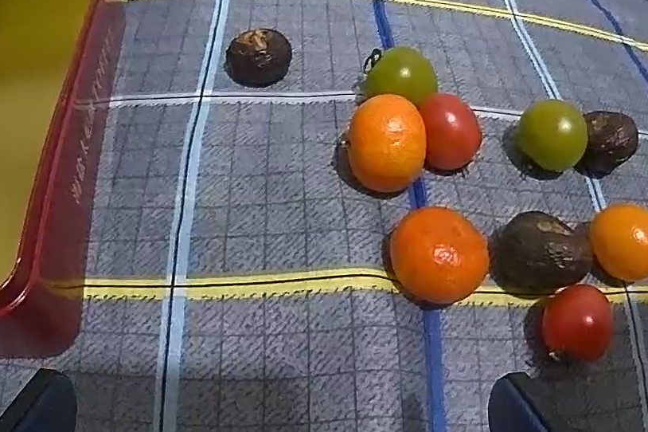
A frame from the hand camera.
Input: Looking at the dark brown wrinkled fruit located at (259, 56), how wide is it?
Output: approximately 3.5 centimeters
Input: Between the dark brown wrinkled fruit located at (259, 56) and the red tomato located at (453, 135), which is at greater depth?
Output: the dark brown wrinkled fruit
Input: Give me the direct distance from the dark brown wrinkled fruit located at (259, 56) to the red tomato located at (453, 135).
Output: approximately 10.6 centimeters
